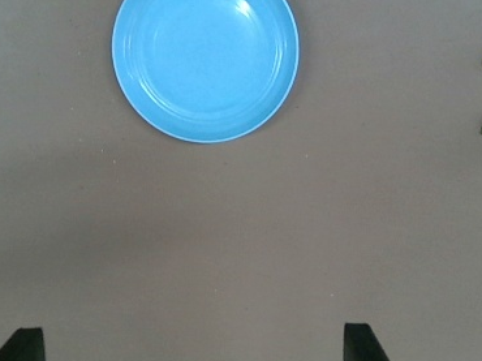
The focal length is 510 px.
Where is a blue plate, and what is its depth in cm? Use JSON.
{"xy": [206, 47], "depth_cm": 54.8}
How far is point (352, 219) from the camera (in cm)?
60.0
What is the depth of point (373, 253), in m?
0.609
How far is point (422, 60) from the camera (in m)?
0.556
